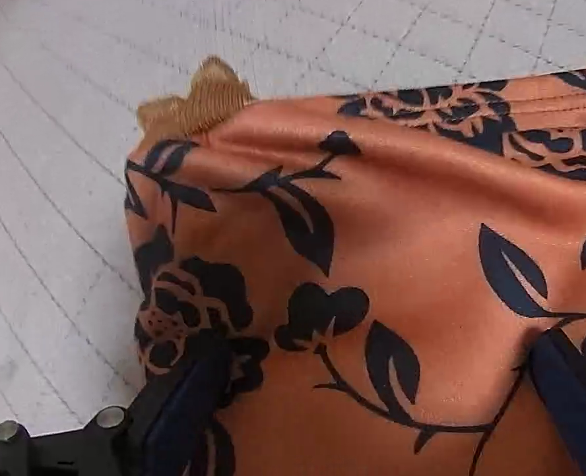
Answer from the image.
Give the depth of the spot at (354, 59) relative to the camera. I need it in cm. The spot at (354, 59) sits about 18.0 cm away.
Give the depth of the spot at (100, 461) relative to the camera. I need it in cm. The spot at (100, 461) sits about 6.4 cm away.
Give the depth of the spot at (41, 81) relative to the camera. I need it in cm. The spot at (41, 81) sits about 23.4 cm away.
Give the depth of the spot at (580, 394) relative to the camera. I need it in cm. The spot at (580, 394) sits about 7.0 cm away.
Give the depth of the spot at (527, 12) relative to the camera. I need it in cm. The spot at (527, 12) sits about 17.0 cm away.
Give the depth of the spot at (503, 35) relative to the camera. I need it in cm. The spot at (503, 35) sits about 16.8 cm away.
